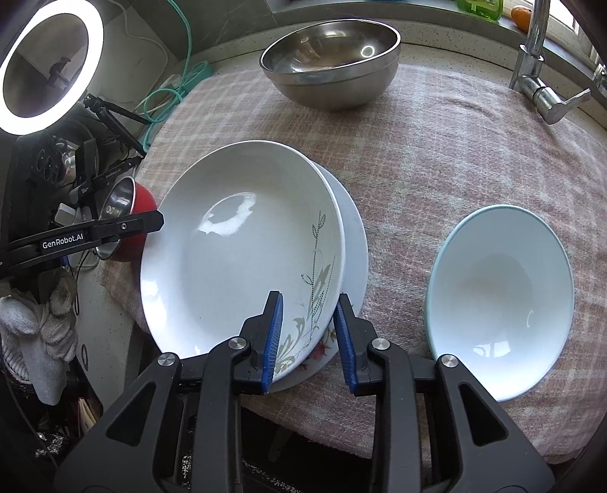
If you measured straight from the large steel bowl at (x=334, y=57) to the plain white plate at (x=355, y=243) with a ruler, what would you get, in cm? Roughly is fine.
21cm
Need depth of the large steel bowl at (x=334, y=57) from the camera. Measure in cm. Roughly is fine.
20cm
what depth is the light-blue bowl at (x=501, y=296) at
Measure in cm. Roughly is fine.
13cm
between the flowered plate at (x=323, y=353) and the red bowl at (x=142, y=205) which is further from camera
the red bowl
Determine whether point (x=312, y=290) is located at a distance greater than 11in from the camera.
no
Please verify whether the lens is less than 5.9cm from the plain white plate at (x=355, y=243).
no
